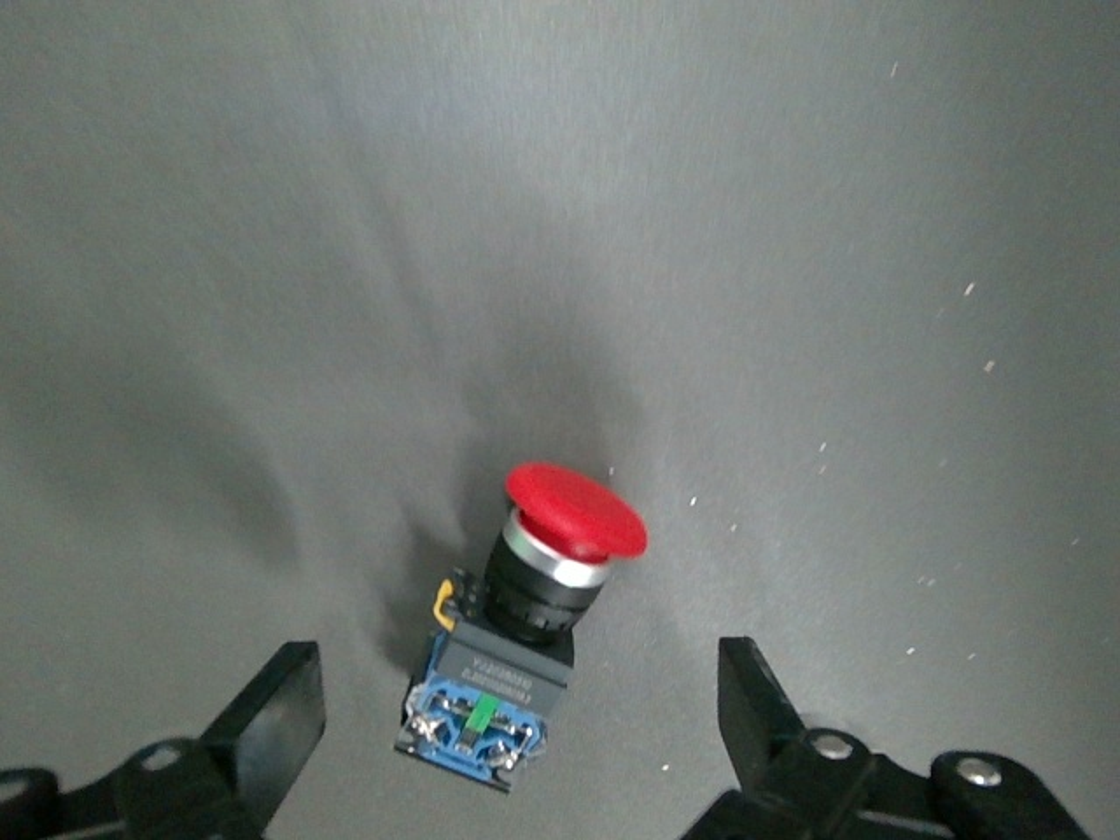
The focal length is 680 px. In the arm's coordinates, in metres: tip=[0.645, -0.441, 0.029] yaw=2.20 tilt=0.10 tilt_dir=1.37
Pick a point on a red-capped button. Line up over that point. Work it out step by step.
Red-capped button: at (520, 637)
Spot straight below the gripper: (522, 682)
Error right in the picture ≈ -0.001 m
Error up in the picture ≈ 0.011 m
Picture right, in the arm's axes = (cos(yaw), sin(yaw)) = (cos(2.20), sin(2.20)) = (-0.589, 0.808)
Picture up, in the arm's axes = (-sin(yaw), cos(yaw)) = (-0.808, -0.589)
Move = error right × picture right + error up × picture up = -0.001 × (-0.589, 0.808) + 0.011 × (-0.808, -0.589) = (-0.008, -0.007) m
New position = tip + move = (0.645, -0.441) + (-0.008, -0.007) = (0.637, -0.448) m
Length of the move = √((-0.008)² + (-0.007)²) = 0.011 m
Lined up before moving (within 0.02 m)? 0.011 < 0.02, so yes
